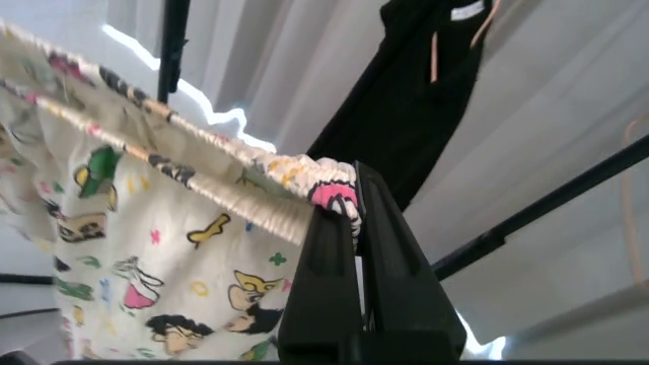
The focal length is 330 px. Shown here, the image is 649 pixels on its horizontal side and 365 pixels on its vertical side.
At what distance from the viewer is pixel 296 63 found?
3.564 ft

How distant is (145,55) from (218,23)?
447mm

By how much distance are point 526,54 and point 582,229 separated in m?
0.50

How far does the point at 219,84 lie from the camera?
1292mm

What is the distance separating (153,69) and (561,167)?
1498 millimetres

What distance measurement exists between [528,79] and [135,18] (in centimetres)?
141.6

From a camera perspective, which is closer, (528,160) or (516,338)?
(528,160)

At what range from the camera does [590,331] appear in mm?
1023

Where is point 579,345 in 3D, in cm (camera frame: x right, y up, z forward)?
(84.9, -54.1, 107.2)

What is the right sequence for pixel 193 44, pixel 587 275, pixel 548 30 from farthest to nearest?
pixel 193 44 → pixel 587 275 → pixel 548 30

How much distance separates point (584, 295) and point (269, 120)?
1.18 metres

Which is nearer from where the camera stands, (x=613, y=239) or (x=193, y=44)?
(x=613, y=239)

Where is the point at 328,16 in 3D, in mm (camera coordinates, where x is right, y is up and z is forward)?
(14, 480, 948)

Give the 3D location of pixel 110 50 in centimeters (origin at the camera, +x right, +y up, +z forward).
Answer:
(-87.5, 54.2, 133.0)

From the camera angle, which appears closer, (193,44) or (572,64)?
(572,64)

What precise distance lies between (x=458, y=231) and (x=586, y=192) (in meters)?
0.37

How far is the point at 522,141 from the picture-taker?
855 mm

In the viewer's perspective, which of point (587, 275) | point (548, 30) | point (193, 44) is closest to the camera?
point (548, 30)

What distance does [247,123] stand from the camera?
1329mm

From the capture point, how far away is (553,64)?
73.7 cm

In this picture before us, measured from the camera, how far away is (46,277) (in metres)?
0.84

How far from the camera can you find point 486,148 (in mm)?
913

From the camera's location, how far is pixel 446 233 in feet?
3.66
